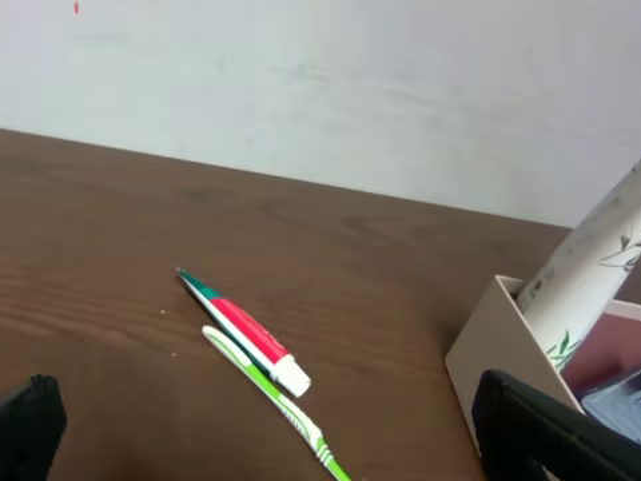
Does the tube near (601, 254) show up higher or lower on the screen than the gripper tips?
higher
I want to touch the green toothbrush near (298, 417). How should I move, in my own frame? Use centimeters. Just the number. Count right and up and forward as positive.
(2.6, -15.4, 13.1)
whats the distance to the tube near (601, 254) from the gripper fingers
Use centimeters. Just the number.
25.8
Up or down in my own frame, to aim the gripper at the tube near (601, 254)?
down
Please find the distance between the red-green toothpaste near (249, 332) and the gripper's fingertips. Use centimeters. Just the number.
22.9
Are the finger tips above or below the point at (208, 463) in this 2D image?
above
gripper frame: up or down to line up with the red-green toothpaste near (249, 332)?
down
